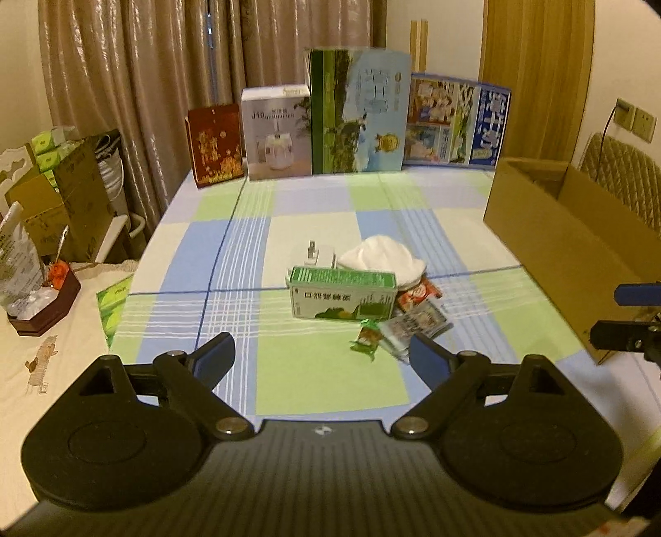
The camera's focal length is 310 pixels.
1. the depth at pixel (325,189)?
59.3cm.
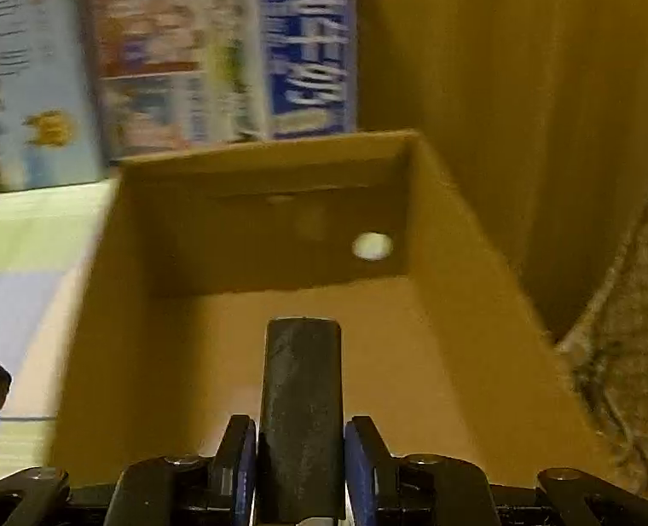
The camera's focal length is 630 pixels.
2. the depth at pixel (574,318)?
101.5cm.
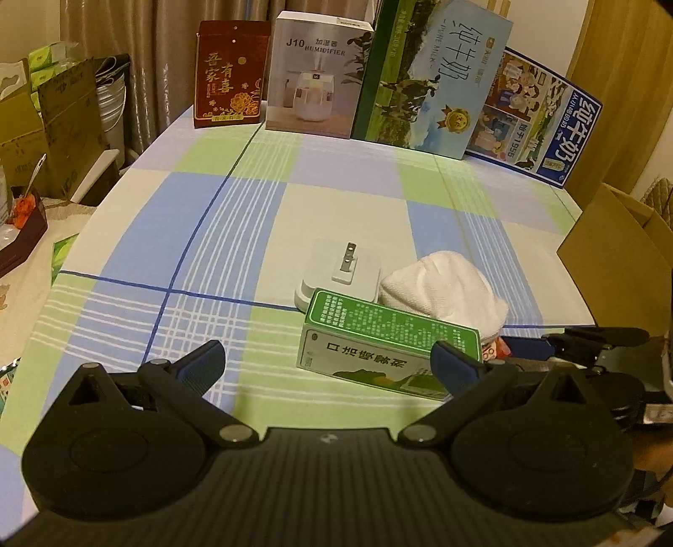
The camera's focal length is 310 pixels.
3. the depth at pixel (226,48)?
34.4cm.
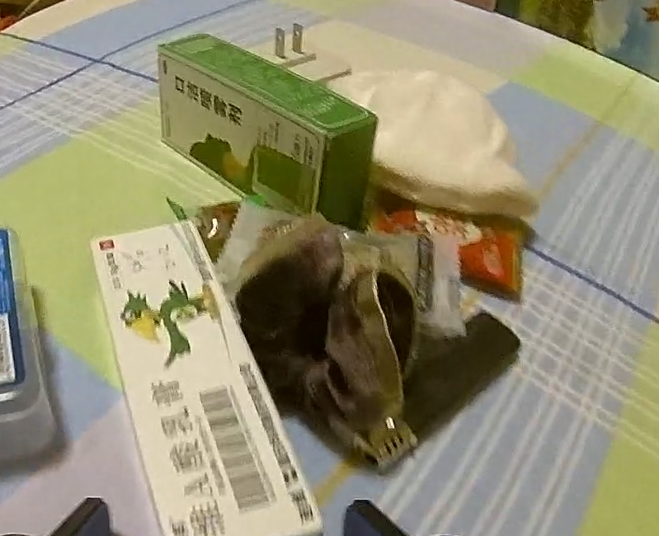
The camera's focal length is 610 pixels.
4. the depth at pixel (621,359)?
23.1cm.
